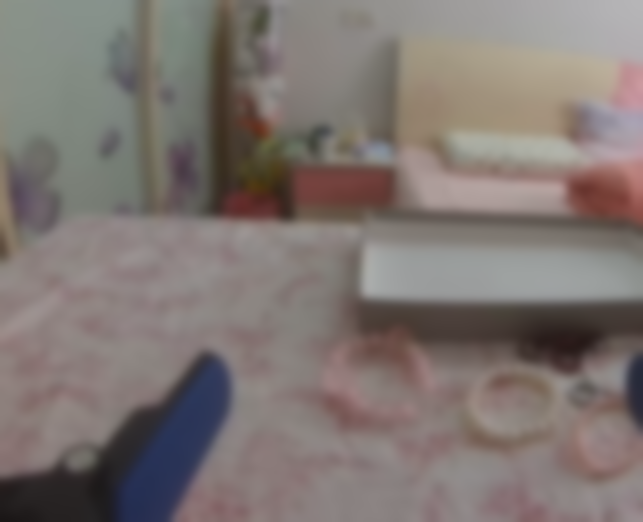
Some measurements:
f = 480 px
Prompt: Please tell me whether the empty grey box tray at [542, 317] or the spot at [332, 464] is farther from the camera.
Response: the empty grey box tray at [542, 317]

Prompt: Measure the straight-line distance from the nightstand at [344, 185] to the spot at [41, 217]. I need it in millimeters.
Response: approximately 1366mm

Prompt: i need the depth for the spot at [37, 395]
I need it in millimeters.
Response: approximately 286mm

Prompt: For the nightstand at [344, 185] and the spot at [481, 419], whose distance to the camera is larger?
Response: the nightstand at [344, 185]

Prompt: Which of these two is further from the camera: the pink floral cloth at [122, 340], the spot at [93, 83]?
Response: the spot at [93, 83]

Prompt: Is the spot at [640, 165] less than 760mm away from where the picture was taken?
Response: no

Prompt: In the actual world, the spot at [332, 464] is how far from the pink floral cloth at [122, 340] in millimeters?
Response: approximately 201mm

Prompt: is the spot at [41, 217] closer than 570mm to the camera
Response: no

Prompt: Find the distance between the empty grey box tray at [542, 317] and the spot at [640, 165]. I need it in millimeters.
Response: approximately 1306mm

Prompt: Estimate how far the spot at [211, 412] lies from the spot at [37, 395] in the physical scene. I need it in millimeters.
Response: approximately 261mm

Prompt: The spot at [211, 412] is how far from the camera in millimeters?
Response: approximately 106mm

